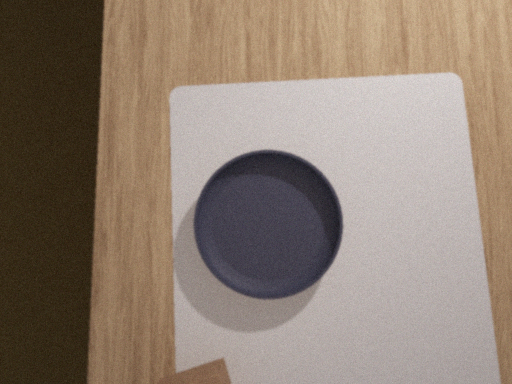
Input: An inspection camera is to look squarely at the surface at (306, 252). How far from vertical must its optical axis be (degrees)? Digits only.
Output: 0
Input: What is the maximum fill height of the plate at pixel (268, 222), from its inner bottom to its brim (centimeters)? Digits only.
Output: 1.4
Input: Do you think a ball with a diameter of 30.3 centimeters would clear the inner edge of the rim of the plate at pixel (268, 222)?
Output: no
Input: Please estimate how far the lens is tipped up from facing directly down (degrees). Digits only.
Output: 8
